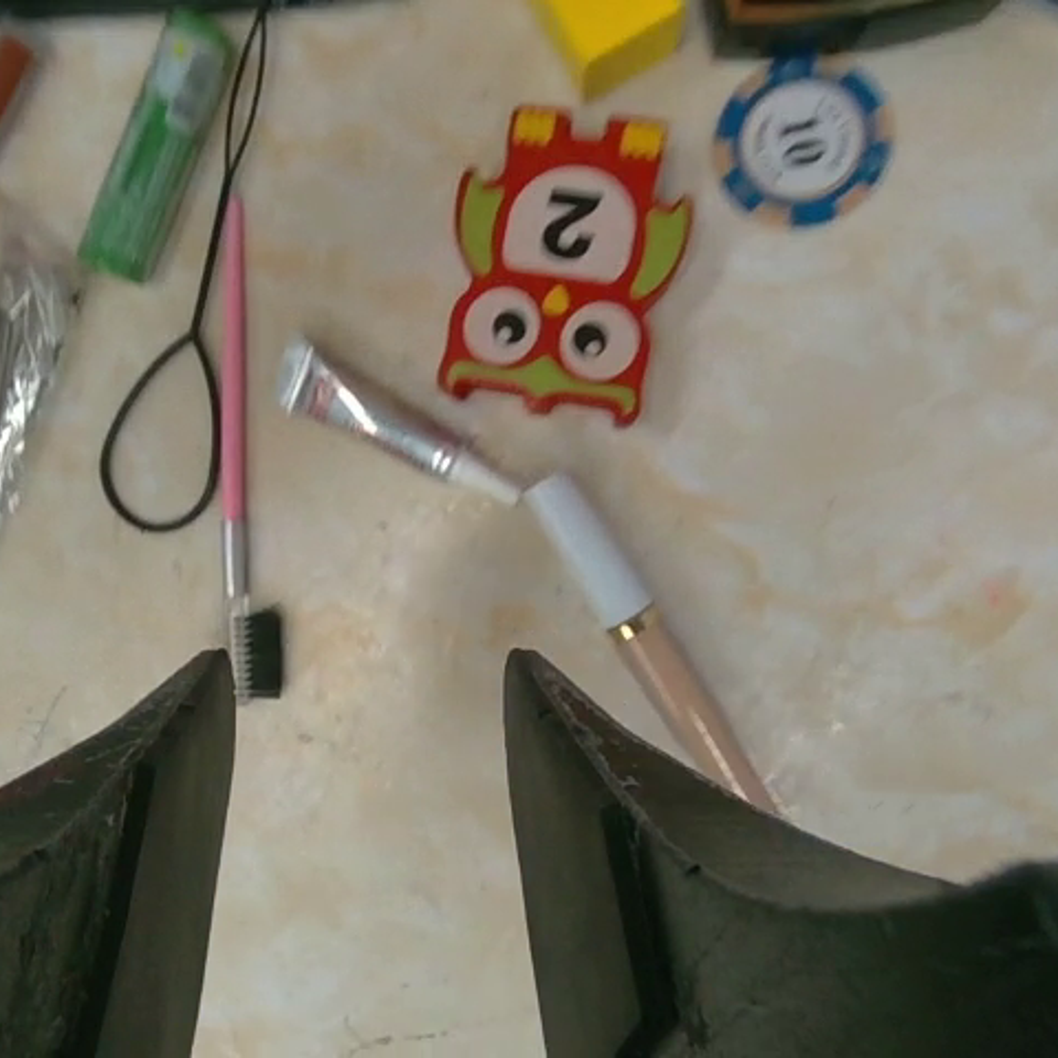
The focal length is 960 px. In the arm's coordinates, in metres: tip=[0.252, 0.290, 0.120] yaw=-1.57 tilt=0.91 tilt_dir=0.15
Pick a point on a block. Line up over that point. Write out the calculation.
Block: at (611, 45)
Going straight down, the gripper lands at: (449, 627)
Error right in the picture ≈ 0.041 m
Error up in the picture ≈ 0.132 m
Picture right, in the arm's axes = (cos(yaw), sin(yaw)) = (cos(-1.57), sin(-1.57)) = (0.001, -1.000)
Picture up, in the arm's axes = (-sin(yaw), cos(yaw)) = (1.000, 0.001)
Move = error right × picture right + error up × picture up = 0.041 × (0.001, -1.000) + 0.132 × (1.000, 0.001) = (0.132, -0.041) m
Goal = tip + move = (0.252, 0.290) + (0.132, -0.041) = (0.384, 0.249) m
Distance to move = √(0.132² + (-0.041)²) = 0.138 m
Already lined up (within 0.02 m)? 0.138 ≥ 0.02, so no
